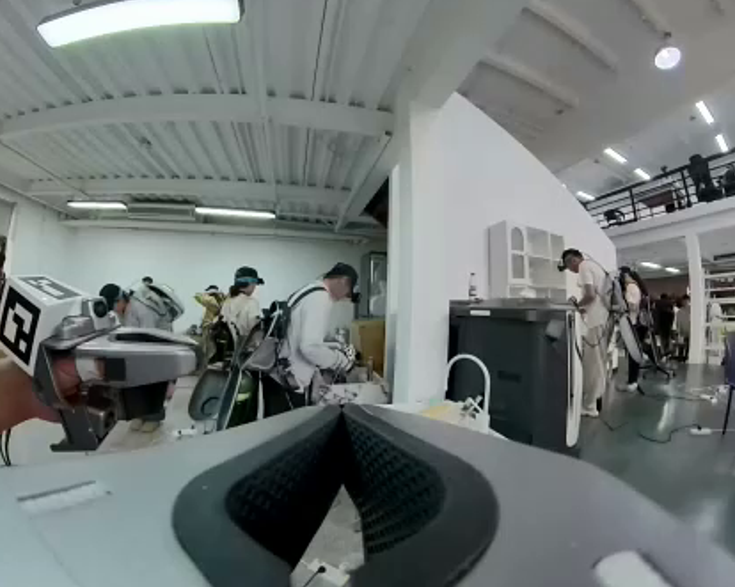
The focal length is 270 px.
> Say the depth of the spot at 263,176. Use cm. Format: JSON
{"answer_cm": 304.6}
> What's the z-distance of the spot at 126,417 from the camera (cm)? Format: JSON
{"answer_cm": 18.1}
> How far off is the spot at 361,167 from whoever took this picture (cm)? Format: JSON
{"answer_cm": 279.8}
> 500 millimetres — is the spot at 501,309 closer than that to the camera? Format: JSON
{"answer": false}
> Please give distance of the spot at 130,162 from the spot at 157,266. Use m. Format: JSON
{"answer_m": 2.004}
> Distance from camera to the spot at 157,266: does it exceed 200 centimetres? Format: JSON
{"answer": true}
